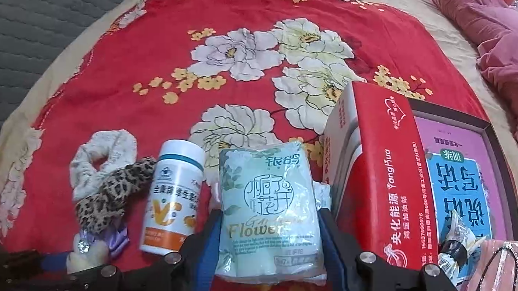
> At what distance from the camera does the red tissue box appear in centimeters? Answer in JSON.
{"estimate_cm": 14.5}
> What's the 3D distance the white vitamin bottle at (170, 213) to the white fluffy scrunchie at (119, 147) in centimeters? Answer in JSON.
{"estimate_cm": 12.6}
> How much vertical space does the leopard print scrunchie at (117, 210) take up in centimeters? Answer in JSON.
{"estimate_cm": 4.7}
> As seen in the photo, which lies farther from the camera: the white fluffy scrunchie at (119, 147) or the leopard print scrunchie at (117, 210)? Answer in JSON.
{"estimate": "white fluffy scrunchie"}
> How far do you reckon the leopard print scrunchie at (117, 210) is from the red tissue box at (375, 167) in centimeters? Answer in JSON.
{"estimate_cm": 21.9}
